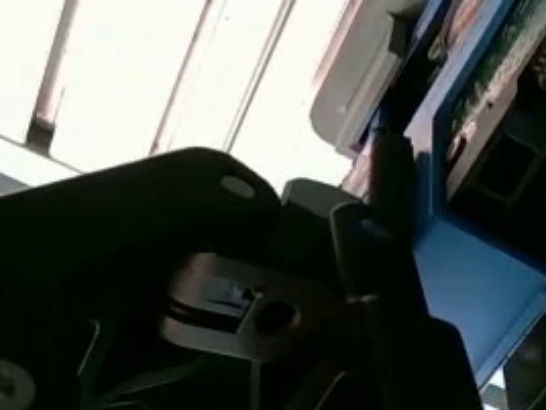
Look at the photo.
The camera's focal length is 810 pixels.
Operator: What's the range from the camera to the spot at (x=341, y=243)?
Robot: 10.8 centimetres
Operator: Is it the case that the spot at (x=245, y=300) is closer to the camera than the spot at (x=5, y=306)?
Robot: no
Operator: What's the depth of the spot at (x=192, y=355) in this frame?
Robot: 10.6 centimetres
